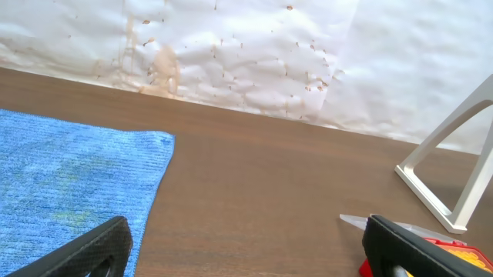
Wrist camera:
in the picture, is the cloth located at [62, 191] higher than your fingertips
Yes
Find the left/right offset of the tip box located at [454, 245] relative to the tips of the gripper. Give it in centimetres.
23.1 centimeters right
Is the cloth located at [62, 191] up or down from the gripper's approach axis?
Down
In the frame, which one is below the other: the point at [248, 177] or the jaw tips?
The jaw tips
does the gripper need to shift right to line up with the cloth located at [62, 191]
No
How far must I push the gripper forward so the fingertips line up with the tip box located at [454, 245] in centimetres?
13.9 centimeters
